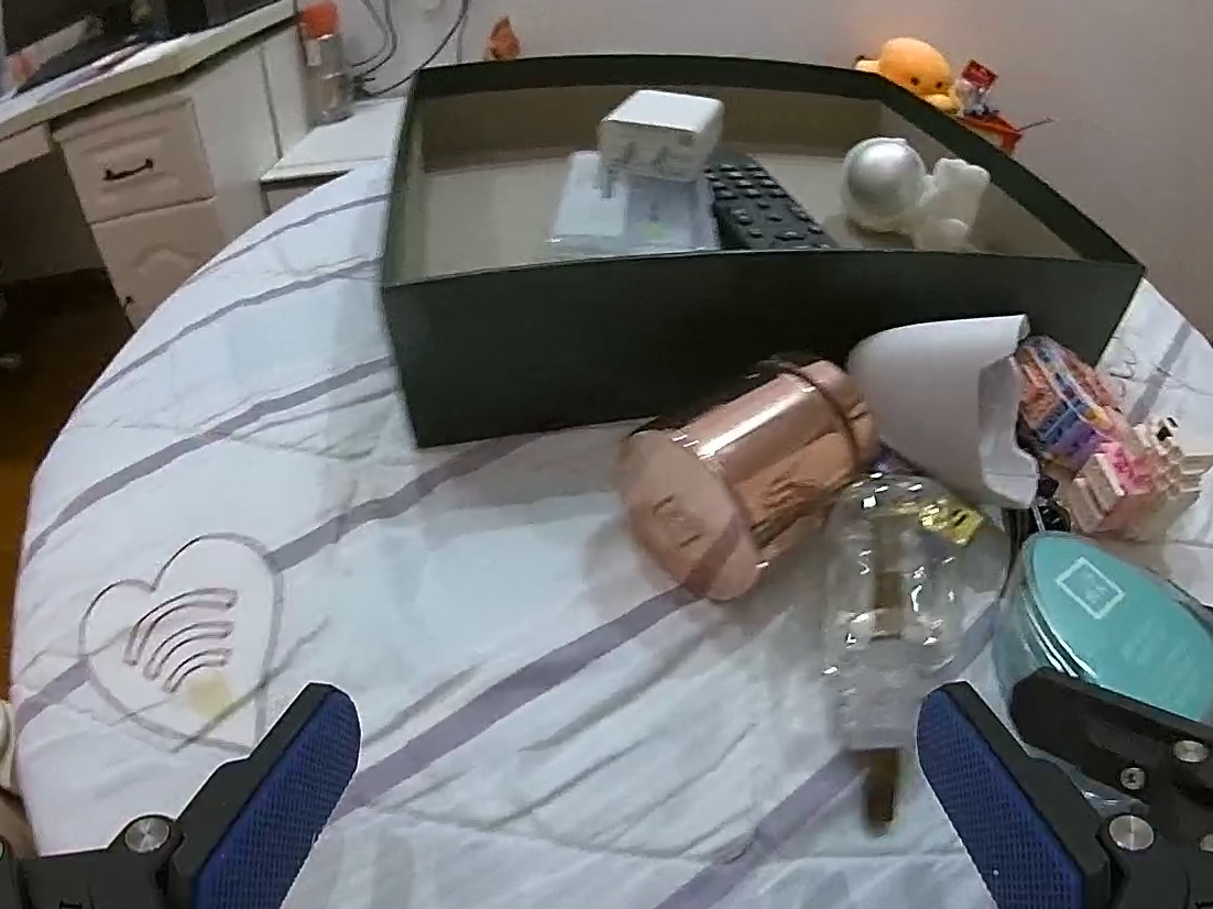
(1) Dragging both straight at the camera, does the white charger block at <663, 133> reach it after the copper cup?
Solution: yes
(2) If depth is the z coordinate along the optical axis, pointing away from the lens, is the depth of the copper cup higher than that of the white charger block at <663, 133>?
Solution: no
